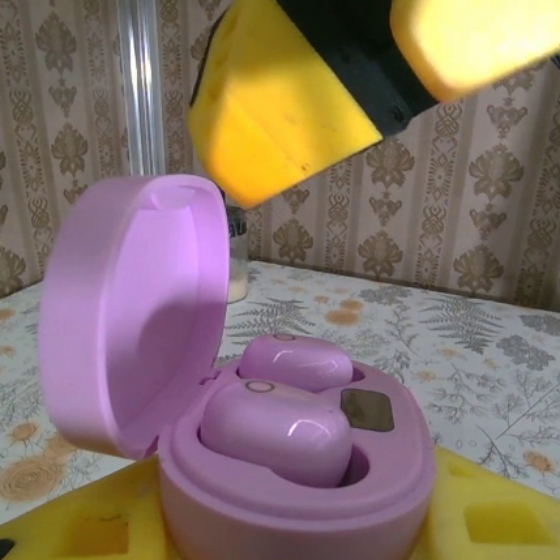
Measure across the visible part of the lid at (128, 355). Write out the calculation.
True size: about 3.7 cm
Edges: (120, 455), (144, 178)
Size in the image = sqrt((144 - 120)^2 + (455 - 178)^2) = 278 px
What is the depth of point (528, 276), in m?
0.697
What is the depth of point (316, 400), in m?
0.070
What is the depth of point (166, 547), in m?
0.062
